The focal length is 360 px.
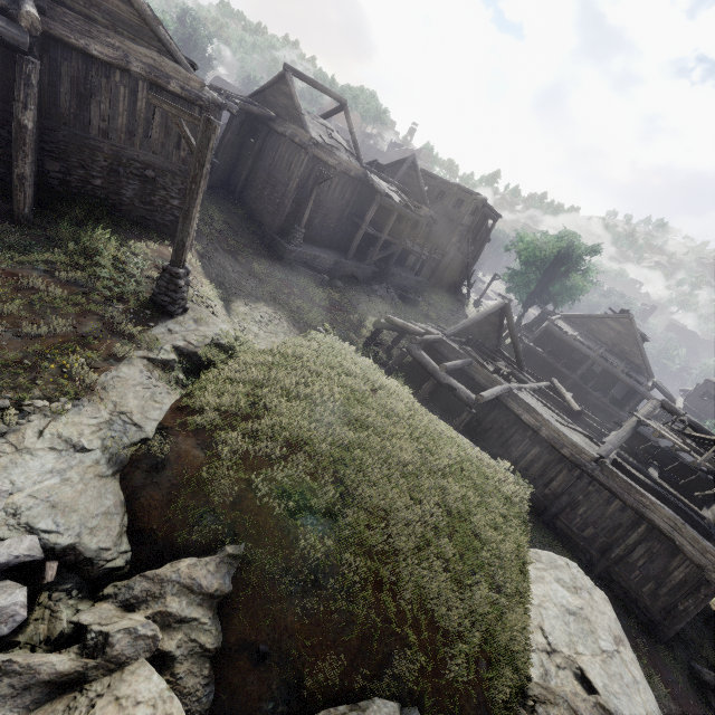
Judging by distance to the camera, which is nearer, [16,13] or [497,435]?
[16,13]

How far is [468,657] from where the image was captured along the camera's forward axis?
596 cm

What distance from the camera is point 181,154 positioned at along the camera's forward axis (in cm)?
1311

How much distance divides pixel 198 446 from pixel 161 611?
8.39ft

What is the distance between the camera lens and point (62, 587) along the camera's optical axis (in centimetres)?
465

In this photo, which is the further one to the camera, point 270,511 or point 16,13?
point 16,13

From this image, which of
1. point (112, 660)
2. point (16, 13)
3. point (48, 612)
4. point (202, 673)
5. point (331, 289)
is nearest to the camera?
point (112, 660)

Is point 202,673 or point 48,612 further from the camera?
point 202,673

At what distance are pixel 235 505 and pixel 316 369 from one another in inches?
157

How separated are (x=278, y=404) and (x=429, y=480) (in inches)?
147

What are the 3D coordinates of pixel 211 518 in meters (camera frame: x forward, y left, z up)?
(5.84, 2.38, -2.64)

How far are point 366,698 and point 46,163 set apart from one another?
15831mm

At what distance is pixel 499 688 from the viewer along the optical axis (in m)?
5.98

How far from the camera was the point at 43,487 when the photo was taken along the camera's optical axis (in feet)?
16.2

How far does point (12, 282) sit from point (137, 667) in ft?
26.3

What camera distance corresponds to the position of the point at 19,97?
870 centimetres

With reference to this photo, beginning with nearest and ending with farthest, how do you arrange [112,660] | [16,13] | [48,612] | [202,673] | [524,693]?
[112,660], [48,612], [202,673], [524,693], [16,13]

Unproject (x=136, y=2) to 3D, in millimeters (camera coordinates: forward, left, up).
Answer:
(10289, 6350, 10209)

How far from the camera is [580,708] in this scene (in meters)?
6.66

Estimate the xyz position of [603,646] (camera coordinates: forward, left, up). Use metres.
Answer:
(9.70, -6.69, -7.84)

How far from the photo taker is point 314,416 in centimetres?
790

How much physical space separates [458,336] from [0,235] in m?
19.7

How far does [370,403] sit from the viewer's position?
913cm
